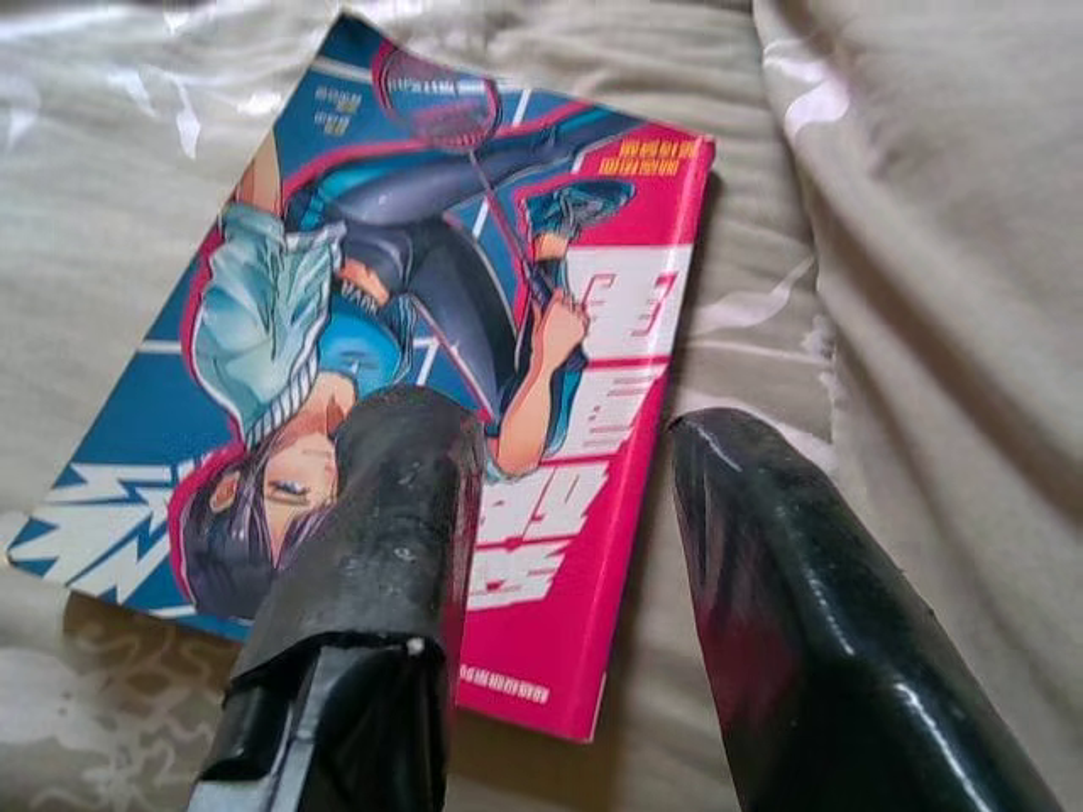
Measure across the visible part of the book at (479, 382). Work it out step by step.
Real span ≈ 14.8 cm
Endpoints: (174, 292), (655, 435)
Span in the image = √((655 - 174)² + (435 - 292)²) = 502 px
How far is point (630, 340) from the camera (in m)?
0.218
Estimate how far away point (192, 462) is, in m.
0.180
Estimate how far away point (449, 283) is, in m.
0.219
